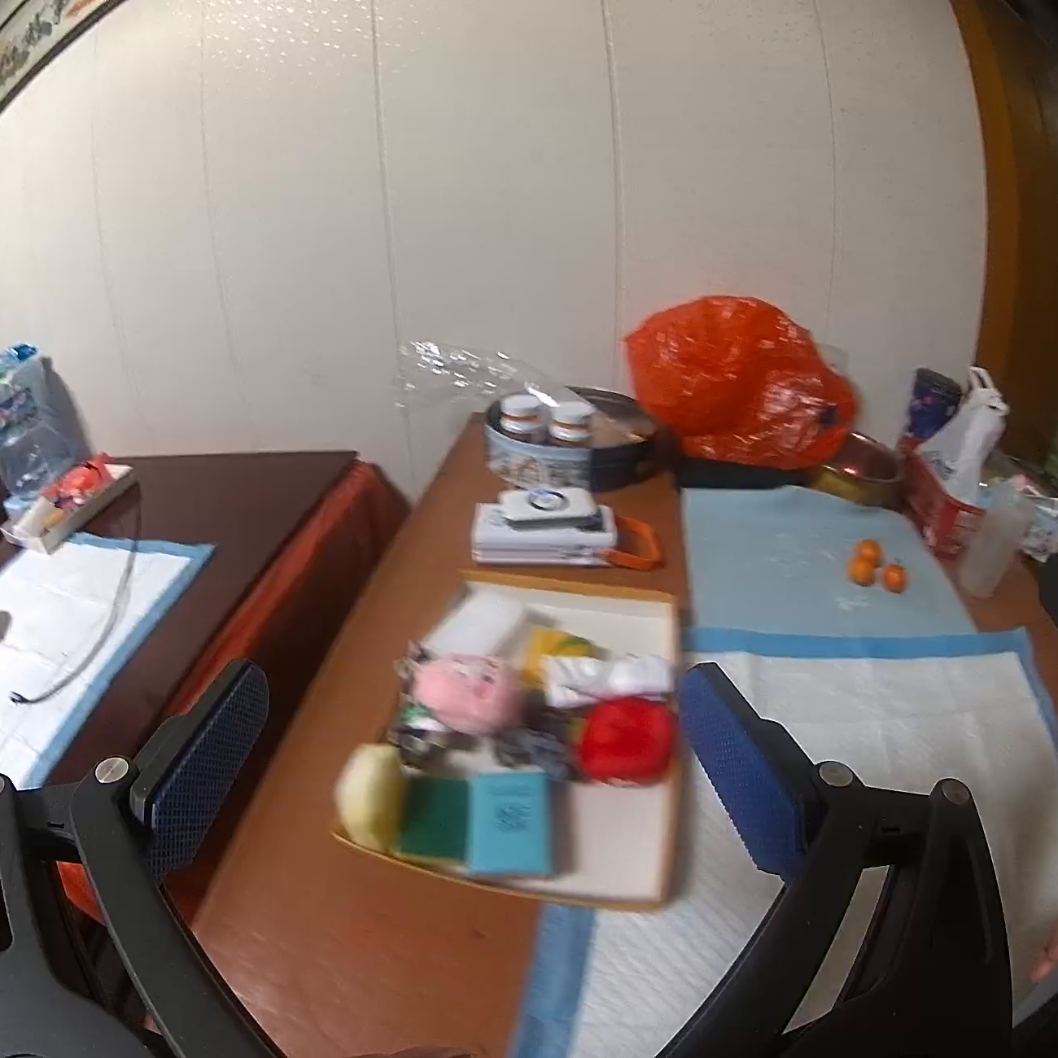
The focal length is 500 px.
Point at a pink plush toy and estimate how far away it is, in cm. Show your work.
Location: (471, 692)
Endpoints: (411, 692), (522, 696)
Apparent size = √((522 - 411)² + (696 - 692)²) = 111 px
Physical size ≈ 7.7 cm
Distance from the camera = focal length × physical size / apparent size = 500 × 7.7 / 111 = 34.7 cm
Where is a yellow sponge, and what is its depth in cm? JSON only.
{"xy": [372, 784], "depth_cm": 26.9}
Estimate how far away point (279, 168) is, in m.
0.710
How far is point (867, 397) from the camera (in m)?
0.705
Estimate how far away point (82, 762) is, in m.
0.389
